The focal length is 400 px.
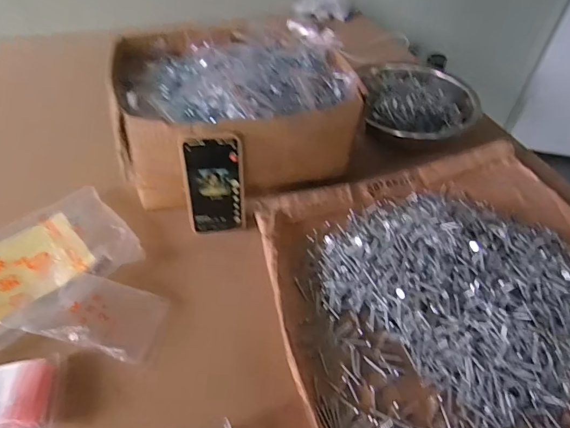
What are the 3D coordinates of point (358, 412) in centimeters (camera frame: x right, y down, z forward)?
(8.0, 21.3, 43.1)

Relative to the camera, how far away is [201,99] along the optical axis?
55.5 cm

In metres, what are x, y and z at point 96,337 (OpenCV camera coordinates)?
(-0.217, 0.142, 0.476)

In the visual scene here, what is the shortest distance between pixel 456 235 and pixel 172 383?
391 mm

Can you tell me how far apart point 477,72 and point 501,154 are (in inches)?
51.05

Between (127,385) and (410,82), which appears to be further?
(410,82)

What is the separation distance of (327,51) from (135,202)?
1.316ft

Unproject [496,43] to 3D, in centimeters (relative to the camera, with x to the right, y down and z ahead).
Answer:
(90.6, -73.1, 169.3)

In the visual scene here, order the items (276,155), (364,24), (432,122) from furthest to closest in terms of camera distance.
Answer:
(364,24) → (432,122) → (276,155)

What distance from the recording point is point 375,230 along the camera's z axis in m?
0.572

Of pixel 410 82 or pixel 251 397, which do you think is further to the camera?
pixel 410 82

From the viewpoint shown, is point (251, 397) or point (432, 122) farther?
point (432, 122)

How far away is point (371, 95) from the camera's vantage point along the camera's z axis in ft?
2.501

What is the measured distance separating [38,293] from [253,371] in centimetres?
28.6

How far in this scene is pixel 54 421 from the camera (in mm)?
417

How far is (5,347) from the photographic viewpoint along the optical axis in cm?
47.5

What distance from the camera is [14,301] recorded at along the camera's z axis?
50.9 cm

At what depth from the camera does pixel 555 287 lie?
48.9 cm

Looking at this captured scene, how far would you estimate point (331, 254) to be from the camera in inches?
22.53

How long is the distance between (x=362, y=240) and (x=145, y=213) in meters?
0.336

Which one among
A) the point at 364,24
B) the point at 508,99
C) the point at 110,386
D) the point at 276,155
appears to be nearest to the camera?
the point at 110,386

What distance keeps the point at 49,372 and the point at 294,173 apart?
392 millimetres

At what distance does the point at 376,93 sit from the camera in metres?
0.759
